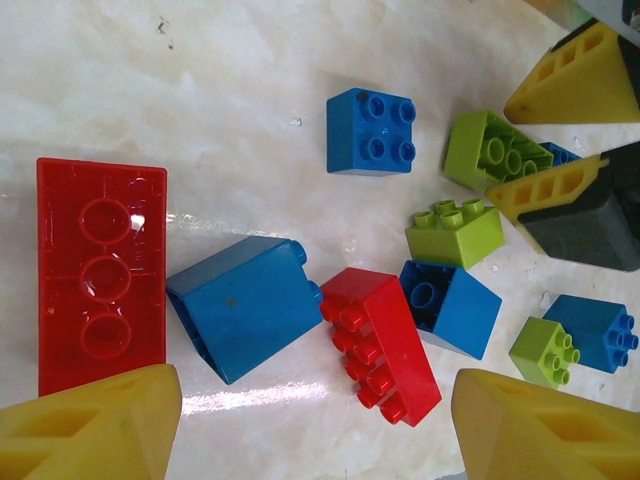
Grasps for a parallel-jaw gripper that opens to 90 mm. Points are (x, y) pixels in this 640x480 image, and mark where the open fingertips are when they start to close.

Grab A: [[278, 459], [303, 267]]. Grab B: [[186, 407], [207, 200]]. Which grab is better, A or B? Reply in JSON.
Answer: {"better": "B", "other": "off_balance"}

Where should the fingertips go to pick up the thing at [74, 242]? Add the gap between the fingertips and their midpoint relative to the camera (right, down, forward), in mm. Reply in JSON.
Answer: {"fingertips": [[174, 151], [187, 386]], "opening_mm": 80, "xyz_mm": [-45, 10, 133]}

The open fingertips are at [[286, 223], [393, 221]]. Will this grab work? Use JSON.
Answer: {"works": false, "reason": "misses"}

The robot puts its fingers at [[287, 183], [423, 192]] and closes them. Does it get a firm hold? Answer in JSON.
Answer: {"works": false, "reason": "blocked"}

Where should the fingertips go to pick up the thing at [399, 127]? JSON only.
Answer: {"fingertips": [[287, 149], [423, 164]]}

